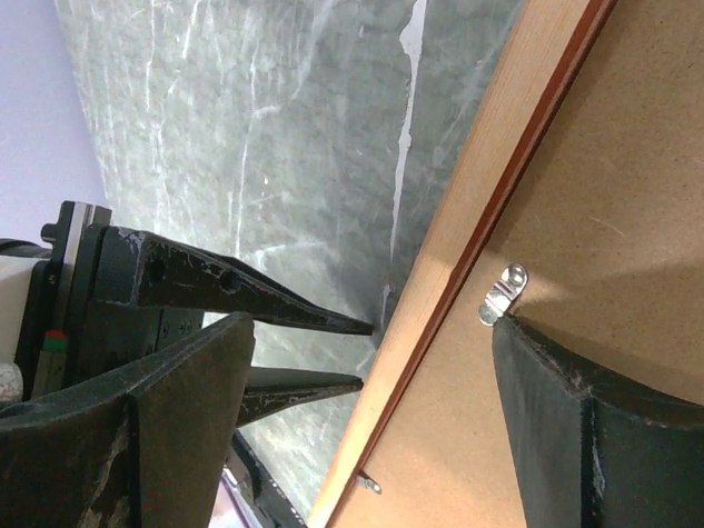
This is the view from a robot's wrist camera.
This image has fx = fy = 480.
lens-to-spot at <369, 175> distance (metres)	0.19
depth reading for the spot at <575, 304> (metres)	0.13
range delta the spot at <174, 85> minus the spot at <273, 41> (metres)	0.11
the spot at <119, 39> range from camera (metres)	0.38
